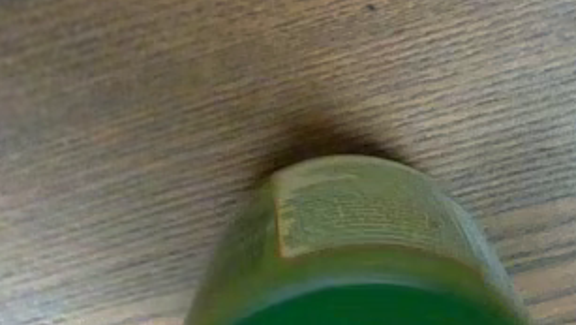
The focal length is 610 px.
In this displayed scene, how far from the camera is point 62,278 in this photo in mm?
155

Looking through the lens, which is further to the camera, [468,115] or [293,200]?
[468,115]

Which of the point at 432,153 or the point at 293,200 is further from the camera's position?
the point at 432,153

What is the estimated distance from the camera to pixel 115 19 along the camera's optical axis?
136 mm

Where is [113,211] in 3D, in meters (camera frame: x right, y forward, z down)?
(-0.041, 0.149, 0.012)

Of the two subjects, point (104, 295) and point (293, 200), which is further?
point (104, 295)

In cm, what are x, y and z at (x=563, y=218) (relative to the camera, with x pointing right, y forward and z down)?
(6.9, 14.7, 1.4)

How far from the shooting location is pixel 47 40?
0.138 m

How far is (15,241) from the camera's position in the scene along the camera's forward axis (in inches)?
5.98

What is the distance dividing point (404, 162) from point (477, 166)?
0.018m

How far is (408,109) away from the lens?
0.459 ft

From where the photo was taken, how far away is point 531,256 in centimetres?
15.0

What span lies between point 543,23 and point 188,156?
0.284 feet

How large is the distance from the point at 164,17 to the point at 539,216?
101mm

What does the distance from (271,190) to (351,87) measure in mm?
30

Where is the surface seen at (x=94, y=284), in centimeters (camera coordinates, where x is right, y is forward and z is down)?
(-4.8, 15.5, 3.0)

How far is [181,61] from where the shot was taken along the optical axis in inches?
5.44

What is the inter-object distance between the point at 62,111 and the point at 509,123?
4.06 inches

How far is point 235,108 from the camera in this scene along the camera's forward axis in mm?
141

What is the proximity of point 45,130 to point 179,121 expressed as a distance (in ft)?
0.100

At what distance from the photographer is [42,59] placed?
5.48 inches
